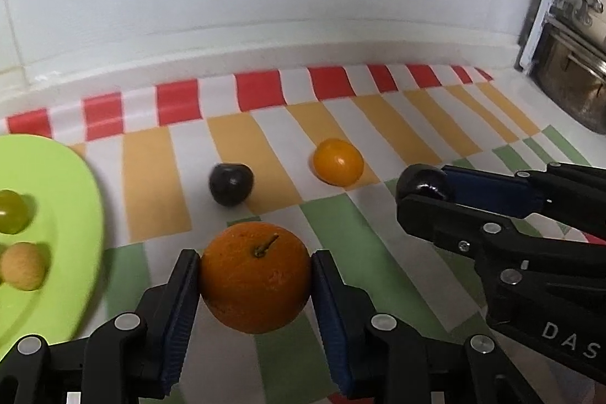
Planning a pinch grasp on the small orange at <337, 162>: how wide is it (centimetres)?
3.8cm
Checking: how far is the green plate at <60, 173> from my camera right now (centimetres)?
20.1cm
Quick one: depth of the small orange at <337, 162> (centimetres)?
21.6cm
